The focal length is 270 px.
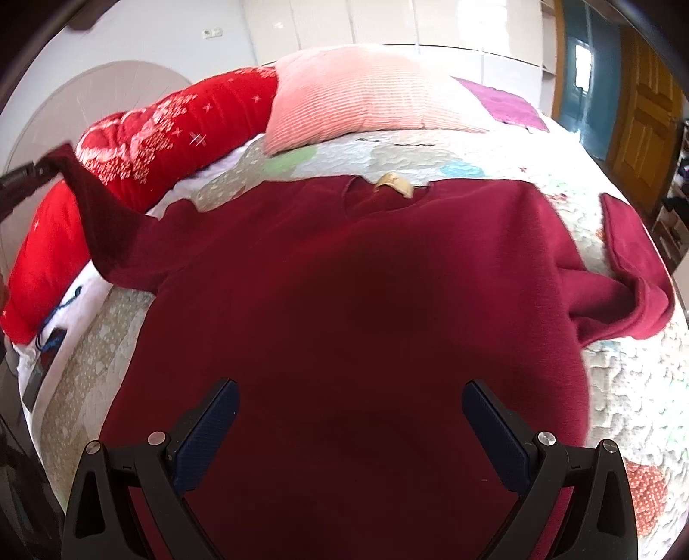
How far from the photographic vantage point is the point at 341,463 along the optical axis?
0.374ft

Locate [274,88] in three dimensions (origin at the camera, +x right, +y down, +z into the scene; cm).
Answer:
(-16.7, -51.0, 45.0)

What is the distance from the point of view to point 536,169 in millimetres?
275

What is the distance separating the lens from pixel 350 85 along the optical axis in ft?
1.025

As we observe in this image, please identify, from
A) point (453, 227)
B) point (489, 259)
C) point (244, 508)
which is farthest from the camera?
point (453, 227)

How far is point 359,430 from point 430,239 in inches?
5.23

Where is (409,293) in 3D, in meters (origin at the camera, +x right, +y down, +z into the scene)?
(0.039, -0.008, 0.158)

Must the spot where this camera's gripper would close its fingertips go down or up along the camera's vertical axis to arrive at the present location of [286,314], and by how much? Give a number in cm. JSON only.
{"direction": "up", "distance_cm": 3.1}

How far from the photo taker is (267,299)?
179 millimetres

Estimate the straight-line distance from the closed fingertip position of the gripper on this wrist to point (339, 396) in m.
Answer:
0.013

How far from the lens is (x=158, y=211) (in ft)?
1.135

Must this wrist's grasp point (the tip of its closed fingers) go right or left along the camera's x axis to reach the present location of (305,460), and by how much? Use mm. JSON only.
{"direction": "left", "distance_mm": 21}

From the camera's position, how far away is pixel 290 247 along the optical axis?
214 millimetres

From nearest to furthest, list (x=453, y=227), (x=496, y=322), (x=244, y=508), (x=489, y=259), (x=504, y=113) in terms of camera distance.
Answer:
(x=244, y=508)
(x=496, y=322)
(x=489, y=259)
(x=453, y=227)
(x=504, y=113)

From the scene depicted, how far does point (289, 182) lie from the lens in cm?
28.6

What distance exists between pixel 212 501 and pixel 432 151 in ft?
1.437

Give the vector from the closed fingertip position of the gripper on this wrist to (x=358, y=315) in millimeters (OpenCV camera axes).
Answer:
(7, -31, 29)

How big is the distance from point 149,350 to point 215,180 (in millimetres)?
319

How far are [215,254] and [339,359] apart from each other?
6.51 inches

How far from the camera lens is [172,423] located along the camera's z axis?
0.439ft

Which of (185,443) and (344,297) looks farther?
(344,297)

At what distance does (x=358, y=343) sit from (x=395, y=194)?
167mm

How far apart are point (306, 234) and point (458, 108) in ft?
1.218

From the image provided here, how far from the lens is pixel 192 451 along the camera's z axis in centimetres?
6.5

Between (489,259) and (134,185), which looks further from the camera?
(134,185)

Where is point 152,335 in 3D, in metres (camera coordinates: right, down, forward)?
(-0.163, 0.025, 0.179)

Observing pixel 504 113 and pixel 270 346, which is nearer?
pixel 270 346
